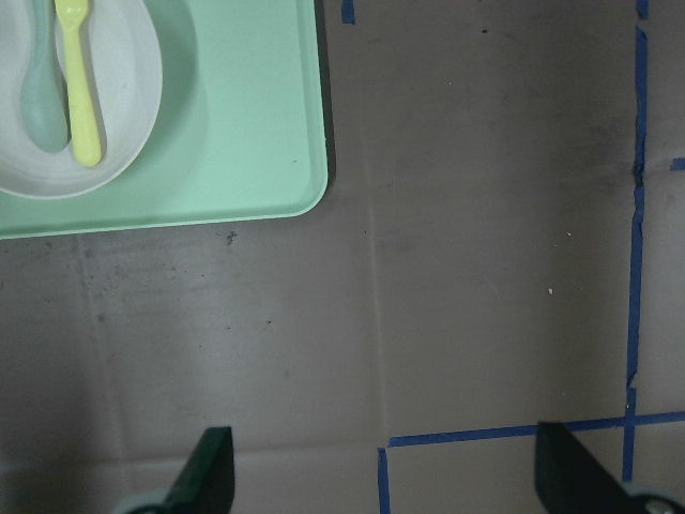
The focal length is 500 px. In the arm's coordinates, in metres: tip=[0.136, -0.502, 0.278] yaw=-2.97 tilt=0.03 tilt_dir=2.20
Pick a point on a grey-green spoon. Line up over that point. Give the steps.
Grey-green spoon: pixel (44, 111)
Spot straight below the gripper: (356, 280)
Error right in the image ~ -0.252 m
Error up in the image ~ 0.148 m
Image right, in the arm's axes = (cos(yaw), sin(yaw)) = (cos(-2.97), sin(-2.97)) = (-0.985, -0.171)
Image up, in the arm's axes = (-sin(yaw), cos(yaw)) = (0.171, -0.985)
Move = error right * image right + error up * image up = -0.252 * (-0.985, -0.171) + 0.148 * (0.171, -0.985) = (0.274, -0.103) m
New position = tip + move = (0.136, -0.502) + (0.274, -0.103) = (0.410, -0.605) m
Length of the move = sqrt(0.274**2 + (-0.103)**2) = 0.293 m
Lined up before moving (within 0.02 m)? 0.293 >= 0.02, so no
